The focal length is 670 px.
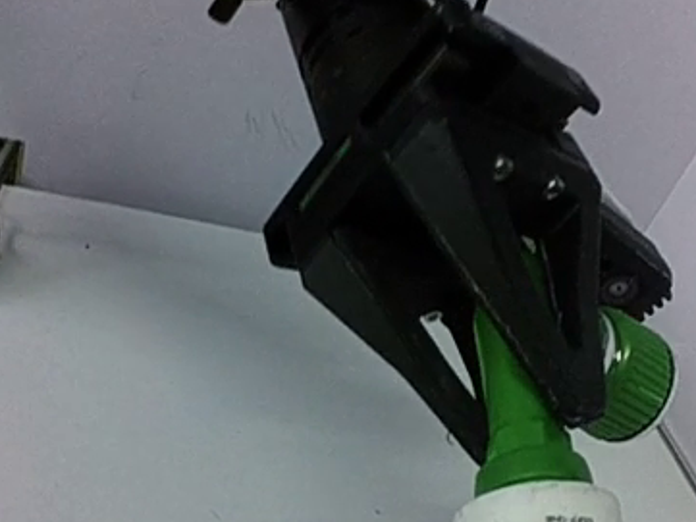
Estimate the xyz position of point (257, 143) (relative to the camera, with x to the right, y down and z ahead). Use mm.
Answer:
(-92, -119, 663)

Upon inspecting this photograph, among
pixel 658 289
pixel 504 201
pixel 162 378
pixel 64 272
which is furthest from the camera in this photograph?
pixel 64 272

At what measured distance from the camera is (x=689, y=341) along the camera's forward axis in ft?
2.307

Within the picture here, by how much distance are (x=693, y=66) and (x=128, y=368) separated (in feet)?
2.233

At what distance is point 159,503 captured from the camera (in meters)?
0.387

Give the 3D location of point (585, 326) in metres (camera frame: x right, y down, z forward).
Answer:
(0.057, 0.015, 0.154)

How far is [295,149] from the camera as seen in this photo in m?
0.675

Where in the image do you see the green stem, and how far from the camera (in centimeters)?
[529, 407], 14.3 centimeters

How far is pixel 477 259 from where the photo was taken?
0.150m

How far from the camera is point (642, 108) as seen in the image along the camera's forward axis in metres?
0.712

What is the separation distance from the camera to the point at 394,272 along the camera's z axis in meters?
0.178

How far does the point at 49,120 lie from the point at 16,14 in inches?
4.42

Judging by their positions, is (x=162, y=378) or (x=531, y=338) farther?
(x=162, y=378)

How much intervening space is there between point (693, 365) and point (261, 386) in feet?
1.647

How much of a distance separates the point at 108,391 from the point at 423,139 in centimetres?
36.5

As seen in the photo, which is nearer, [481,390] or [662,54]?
[481,390]

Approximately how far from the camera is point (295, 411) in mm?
501

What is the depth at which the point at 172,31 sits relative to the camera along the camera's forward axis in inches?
23.05
